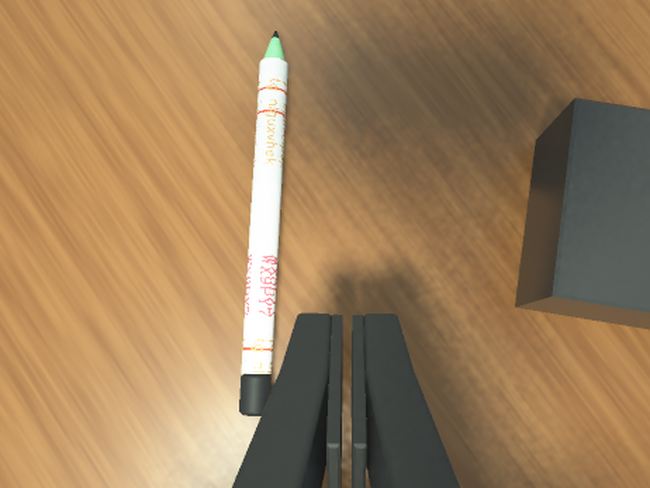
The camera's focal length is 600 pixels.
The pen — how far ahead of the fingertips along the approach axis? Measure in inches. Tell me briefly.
Something like 2.1 inches.
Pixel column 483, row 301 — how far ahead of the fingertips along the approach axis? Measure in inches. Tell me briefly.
Something like 1.9 inches.
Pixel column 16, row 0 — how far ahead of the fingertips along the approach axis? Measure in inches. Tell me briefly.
Something like 4.4 inches.
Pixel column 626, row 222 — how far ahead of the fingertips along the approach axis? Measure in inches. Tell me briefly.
Something like 1.4 inches.
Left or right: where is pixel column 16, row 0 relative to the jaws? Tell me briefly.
From what I can see, left.
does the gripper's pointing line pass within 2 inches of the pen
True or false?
True
